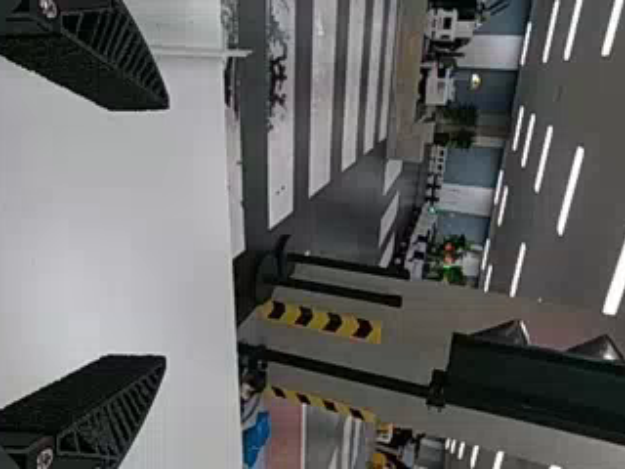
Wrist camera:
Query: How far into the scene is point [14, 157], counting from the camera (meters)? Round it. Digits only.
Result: 0.34
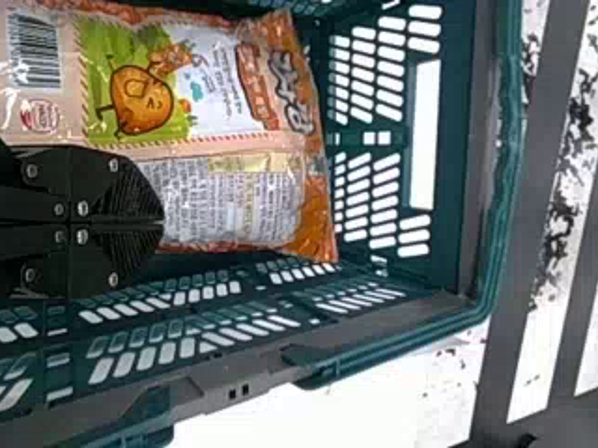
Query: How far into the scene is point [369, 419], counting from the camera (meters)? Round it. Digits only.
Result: 0.43
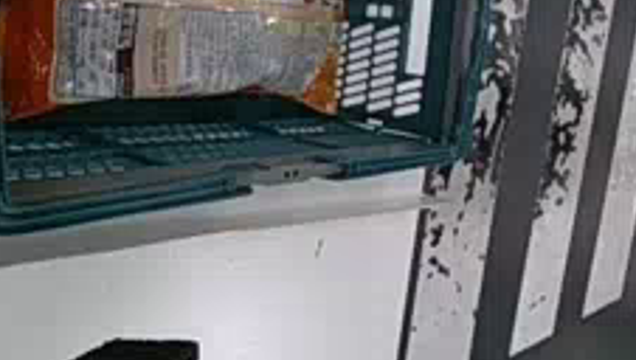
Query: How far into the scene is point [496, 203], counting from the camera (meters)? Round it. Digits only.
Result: 2.21
